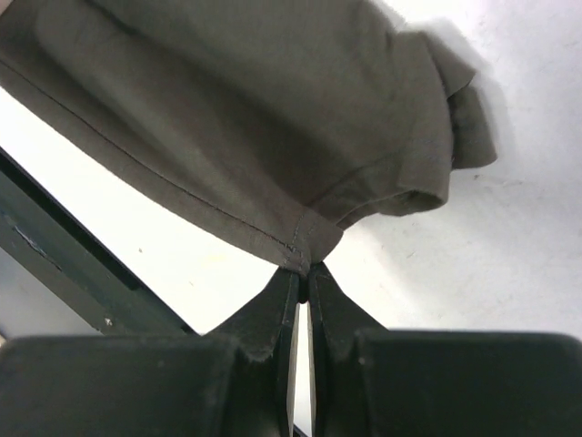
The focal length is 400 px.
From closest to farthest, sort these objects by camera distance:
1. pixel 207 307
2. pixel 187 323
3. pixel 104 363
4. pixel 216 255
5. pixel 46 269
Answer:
pixel 104 363, pixel 216 255, pixel 207 307, pixel 187 323, pixel 46 269

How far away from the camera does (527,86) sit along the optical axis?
141 millimetres

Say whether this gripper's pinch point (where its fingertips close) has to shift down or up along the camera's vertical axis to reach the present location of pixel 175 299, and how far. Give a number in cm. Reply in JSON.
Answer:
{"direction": "down", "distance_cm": 5.3}

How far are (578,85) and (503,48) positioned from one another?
0.096 ft

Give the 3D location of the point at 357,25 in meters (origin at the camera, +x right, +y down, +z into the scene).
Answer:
(0.026, -0.075, 0.152)

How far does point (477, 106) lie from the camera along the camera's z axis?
150mm

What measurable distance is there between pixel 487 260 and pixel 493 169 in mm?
51

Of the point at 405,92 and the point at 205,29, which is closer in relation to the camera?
the point at 405,92

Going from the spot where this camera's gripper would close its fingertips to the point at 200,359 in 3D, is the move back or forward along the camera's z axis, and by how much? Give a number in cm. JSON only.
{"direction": "back", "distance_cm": 11.6}

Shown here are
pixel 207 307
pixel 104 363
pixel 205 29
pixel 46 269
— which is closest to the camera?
pixel 104 363

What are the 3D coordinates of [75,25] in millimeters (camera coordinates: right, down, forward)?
(-104, -93, 194)

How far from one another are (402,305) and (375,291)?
0.71 inches

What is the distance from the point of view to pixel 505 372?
31mm

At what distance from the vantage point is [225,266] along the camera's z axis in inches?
11.39

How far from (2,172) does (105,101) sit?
0.235m

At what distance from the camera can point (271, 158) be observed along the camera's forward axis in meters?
0.181

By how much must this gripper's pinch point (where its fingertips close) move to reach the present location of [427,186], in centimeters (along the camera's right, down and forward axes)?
(4.8, -3.1, 0.1)

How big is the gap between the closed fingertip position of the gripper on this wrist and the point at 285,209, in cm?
2.9

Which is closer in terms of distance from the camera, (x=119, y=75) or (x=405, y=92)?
(x=405, y=92)

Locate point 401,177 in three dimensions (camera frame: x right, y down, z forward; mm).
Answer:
(45, -17, 160)

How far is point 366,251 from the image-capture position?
0.222 m

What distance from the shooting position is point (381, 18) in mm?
148

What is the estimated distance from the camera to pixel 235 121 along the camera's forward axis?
0.599 feet

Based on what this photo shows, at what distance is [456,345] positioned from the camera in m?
0.033

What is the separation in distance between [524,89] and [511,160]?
30mm

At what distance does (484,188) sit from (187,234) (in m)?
0.199

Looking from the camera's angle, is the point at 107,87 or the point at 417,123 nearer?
the point at 417,123
